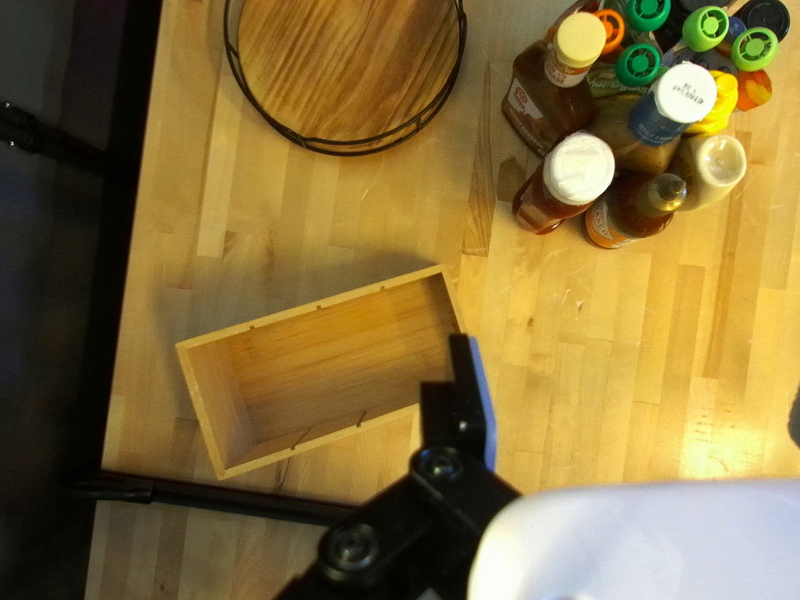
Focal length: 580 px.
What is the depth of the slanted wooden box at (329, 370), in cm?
56.7
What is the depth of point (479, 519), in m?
0.093
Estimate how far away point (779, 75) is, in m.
0.605
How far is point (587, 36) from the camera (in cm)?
41.6
